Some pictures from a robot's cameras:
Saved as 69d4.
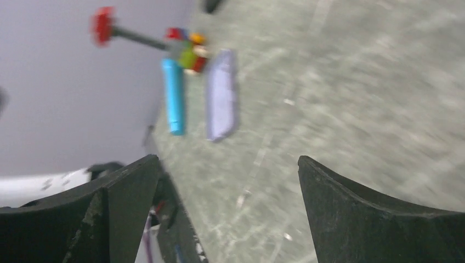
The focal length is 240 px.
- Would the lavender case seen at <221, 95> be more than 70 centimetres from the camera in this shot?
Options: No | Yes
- No
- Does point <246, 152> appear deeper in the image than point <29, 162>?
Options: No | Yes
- No
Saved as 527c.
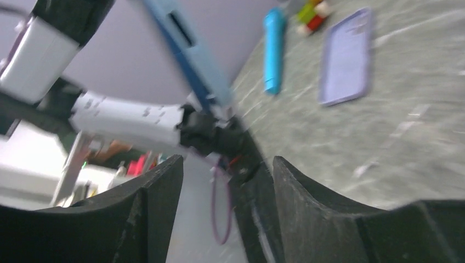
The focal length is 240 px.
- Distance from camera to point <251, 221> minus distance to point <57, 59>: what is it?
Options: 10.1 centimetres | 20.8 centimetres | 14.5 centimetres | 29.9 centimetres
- 10.1 centimetres
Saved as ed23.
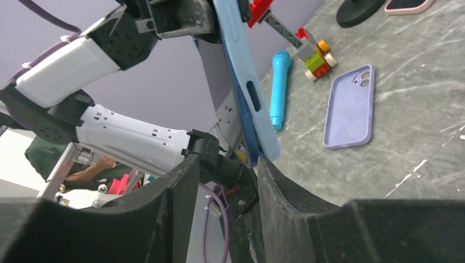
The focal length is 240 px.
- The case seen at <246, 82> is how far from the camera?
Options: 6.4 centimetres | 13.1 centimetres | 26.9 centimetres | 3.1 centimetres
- 13.1 centimetres
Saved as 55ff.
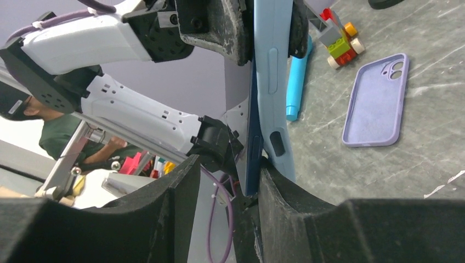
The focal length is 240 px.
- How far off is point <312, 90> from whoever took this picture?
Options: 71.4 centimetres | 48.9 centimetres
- 48.9 centimetres
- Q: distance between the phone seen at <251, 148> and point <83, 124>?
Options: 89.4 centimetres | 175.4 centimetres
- 89.4 centimetres
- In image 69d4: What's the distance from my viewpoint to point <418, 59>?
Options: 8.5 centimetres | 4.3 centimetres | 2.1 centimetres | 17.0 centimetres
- 17.0 centimetres
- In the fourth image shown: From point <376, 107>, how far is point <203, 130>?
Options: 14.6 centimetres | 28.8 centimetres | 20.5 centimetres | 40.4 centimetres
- 28.8 centimetres
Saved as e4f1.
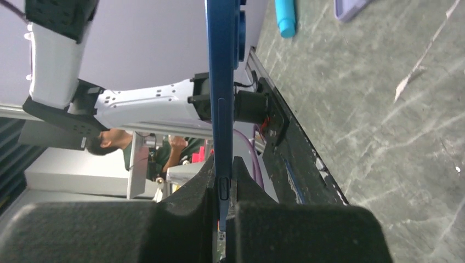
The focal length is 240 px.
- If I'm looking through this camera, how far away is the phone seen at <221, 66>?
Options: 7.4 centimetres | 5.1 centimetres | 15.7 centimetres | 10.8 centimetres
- 7.4 centimetres
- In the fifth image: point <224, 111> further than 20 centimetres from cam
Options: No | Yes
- No
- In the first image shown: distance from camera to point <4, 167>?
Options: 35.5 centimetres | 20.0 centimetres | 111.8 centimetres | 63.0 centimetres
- 63.0 centimetres
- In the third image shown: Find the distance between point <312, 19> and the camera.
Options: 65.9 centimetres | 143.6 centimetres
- 65.9 centimetres
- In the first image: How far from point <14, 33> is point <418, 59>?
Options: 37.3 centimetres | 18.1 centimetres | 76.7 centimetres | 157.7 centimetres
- 76.7 centimetres
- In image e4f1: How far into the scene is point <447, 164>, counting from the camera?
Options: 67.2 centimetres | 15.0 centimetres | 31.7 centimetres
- 15.0 centimetres
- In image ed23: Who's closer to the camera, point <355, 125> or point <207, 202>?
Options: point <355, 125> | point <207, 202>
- point <355, 125>
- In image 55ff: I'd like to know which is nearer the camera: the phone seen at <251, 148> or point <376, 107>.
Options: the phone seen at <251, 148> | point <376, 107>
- the phone seen at <251, 148>
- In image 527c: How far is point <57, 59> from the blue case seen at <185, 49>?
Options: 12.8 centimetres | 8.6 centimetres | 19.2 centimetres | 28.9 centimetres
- 28.9 centimetres
